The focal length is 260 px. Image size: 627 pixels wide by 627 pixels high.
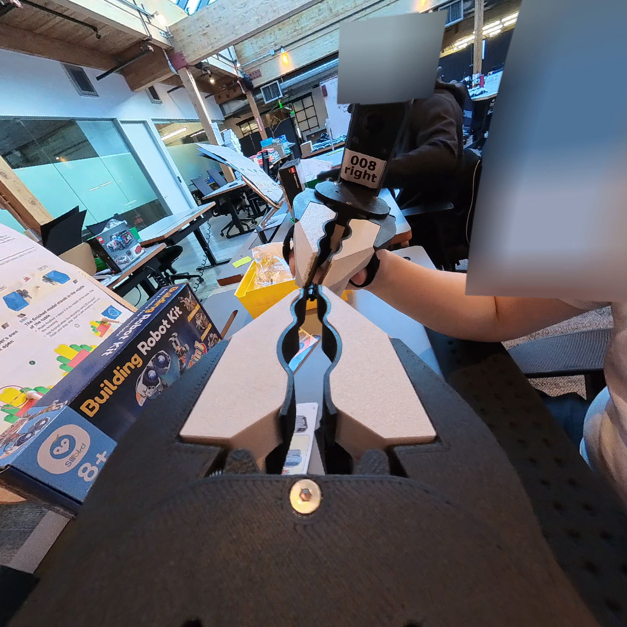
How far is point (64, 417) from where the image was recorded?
0.891 ft

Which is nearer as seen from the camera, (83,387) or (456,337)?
(83,387)

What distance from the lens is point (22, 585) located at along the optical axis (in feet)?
1.119

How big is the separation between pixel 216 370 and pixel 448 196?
4.021 feet

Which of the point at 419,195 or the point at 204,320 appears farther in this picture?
the point at 419,195

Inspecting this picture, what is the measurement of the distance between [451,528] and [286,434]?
0.148 ft

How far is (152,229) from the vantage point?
2.792 meters

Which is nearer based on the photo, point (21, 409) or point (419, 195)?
point (21, 409)

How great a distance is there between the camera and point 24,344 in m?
0.363

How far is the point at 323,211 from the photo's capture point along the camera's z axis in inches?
8.52

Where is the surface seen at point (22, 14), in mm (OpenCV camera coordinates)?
(-3904, -4001, 3524)

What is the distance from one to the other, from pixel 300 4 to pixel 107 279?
5.805 meters

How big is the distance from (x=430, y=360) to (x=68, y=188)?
5.718 metres

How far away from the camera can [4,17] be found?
11.319 feet

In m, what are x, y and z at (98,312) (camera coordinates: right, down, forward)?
(-0.387, -0.001, 0.473)

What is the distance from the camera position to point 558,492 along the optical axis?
0.259 metres

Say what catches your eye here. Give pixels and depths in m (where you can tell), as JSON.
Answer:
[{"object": "blue kit box", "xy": [136, 356], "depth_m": 0.358}, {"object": "illustrated instruction board", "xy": [44, 305], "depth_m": 0.408}, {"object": "clear plastic bag", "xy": [271, 268]}, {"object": "yellow bin", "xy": [264, 298], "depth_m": 0.677}]

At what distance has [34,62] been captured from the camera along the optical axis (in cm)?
387.3
